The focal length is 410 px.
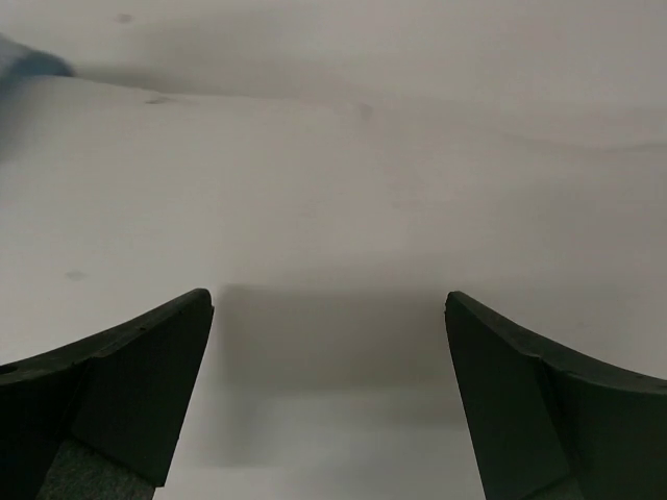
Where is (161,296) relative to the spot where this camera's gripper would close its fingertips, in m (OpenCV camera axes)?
(-0.073, 0.002, 0.028)

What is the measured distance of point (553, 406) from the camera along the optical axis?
0.241ft

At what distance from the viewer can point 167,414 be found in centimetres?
11.3

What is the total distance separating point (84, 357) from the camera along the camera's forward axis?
82 mm

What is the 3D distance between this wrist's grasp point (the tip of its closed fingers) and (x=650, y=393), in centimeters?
10.7

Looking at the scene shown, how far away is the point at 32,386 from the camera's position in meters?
0.066

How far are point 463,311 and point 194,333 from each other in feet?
0.285

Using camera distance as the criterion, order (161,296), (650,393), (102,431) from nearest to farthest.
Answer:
(650,393) → (102,431) → (161,296)

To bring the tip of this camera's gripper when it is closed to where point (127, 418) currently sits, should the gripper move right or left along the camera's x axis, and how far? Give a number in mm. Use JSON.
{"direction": "left", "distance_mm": 44}

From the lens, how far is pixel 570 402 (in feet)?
0.223

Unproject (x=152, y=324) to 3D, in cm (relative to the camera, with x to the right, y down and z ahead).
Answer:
(-4.9, 2.0, 10.6)

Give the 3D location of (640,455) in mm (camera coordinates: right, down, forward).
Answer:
(40, 28, 55)

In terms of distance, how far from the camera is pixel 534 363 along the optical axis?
0.083 meters

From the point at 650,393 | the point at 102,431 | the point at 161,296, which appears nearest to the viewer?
the point at 650,393

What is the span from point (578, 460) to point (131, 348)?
9.3cm

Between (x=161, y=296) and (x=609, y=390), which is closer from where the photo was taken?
(x=609, y=390)

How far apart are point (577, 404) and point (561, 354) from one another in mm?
24

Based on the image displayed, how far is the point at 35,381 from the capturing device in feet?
0.220

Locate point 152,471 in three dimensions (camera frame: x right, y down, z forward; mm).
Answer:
(-49, 58, 105)

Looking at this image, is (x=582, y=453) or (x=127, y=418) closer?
(x=582, y=453)

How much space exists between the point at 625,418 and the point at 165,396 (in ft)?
0.348

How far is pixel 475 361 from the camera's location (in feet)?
0.384

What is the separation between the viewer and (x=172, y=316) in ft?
0.381

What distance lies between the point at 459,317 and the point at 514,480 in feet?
0.170

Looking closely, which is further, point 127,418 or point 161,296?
point 161,296

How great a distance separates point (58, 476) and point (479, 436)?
3.88 inches
